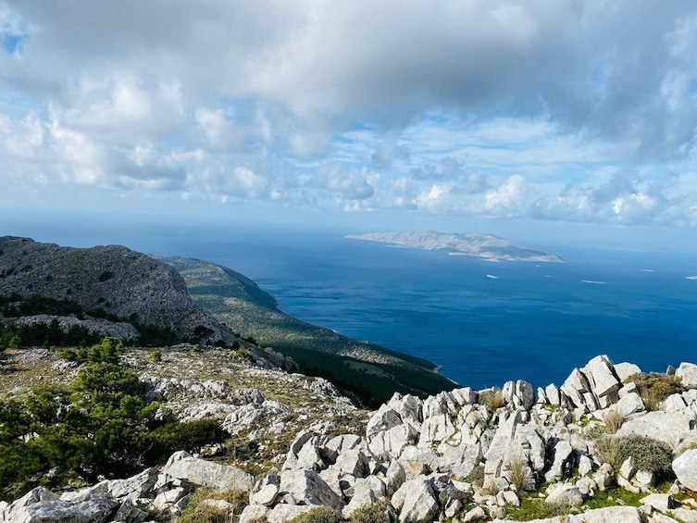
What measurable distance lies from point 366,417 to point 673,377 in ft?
54.8

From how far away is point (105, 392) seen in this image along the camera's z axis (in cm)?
2767

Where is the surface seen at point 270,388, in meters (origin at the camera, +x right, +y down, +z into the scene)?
(-6.67, 10.92, 35.83)

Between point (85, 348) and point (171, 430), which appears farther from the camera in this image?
point (85, 348)

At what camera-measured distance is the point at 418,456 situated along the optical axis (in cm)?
1602

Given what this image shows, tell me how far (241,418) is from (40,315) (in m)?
56.6

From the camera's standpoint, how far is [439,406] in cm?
2075

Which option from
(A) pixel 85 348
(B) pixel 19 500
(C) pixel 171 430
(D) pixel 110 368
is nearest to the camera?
(B) pixel 19 500

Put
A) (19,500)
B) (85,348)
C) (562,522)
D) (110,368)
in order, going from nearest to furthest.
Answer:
(562,522) < (19,500) < (110,368) < (85,348)

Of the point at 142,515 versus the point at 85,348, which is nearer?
the point at 142,515

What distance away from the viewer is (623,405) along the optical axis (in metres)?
18.1

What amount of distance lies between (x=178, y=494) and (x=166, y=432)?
8898mm

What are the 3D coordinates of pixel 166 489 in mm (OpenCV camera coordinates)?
(-6394, 8001, 14675)

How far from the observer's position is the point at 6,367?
40.2 m

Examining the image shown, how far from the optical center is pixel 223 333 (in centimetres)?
7695

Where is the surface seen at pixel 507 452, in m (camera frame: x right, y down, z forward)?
(5.31, 6.38, 13.86)

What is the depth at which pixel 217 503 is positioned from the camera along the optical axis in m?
12.9

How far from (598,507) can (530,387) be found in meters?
10.0

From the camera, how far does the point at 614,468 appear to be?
13.1 m

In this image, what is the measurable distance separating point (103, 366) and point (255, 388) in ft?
38.3

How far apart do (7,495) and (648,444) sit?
992 inches

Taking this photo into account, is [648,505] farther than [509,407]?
No

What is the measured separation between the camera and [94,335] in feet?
184
